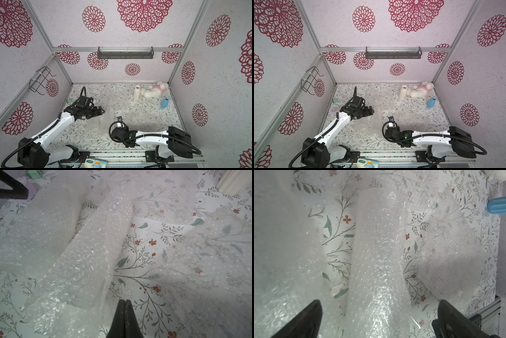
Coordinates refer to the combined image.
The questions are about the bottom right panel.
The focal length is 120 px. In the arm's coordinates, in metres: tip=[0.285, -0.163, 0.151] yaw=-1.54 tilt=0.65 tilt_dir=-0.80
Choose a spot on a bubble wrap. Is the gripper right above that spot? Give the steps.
Bubble wrap: at (379, 260)
Where the gripper would land: (341, 262)
Error right in the picture ≈ 0.037 m
Error up in the picture ≈ 0.013 m
Picture right, in the arm's axes = (cos(yaw), sin(yaw)) = (cos(-1.54), sin(-1.54)) = (0.031, -1.000)
Picture up, in the arm's axes = (-sin(yaw), cos(yaw)) = (1.000, 0.031)
Move = error right × picture right + error up × picture up = 0.037 × (0.031, -1.000) + 0.013 × (1.000, 0.031) = (0.014, -0.037) m
New position = tip + move = (0.285, -0.163) + (0.014, -0.037) = (0.299, -0.200) m
Distance to move = √(0.014² + (-0.037)²) = 0.040 m
Lined up (within 0.02 m)? 0.040 ≥ 0.02, so no
